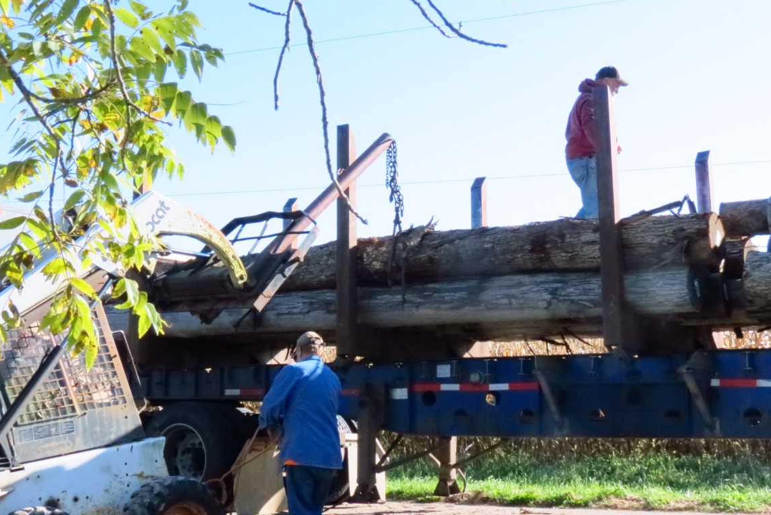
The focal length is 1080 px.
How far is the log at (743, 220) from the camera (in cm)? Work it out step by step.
Endpoints: (719, 216), (767, 216)
True size ≈ 33.1 cm
Size in pixels = 767 - 719 = 48 px
Depth = focal length * true size / size in pixels = 1080 * 33.1 / 48 = 744.8 cm
